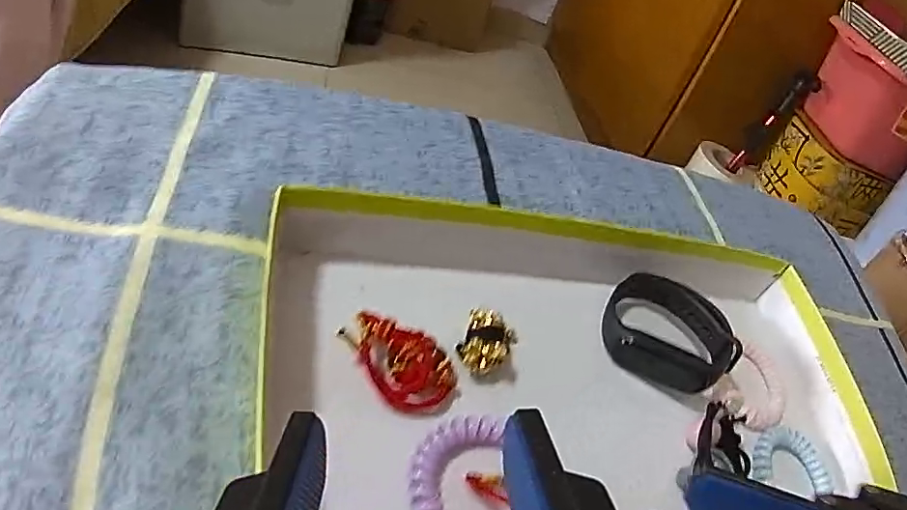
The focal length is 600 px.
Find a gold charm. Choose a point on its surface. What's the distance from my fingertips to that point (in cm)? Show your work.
Where the fingertips would meet: pixel (409, 429), depth ≈ 13.1 cm
Gold charm: pixel (487, 344), depth ≈ 21.9 cm
Forward = object depth - fingertip depth = 21.9 - 13.1 = 8.8 cm
Right of the fingertips ≈ 2.9 cm
Down from the fingertips ≈ -0.9 cm
Straight-line distance = √(forward² + right² + down²) = √(8.8² + 2.9² + (-0.9)²) = 9.3 cm
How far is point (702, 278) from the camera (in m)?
0.285
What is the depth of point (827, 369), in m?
0.253
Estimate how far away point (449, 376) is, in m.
0.213
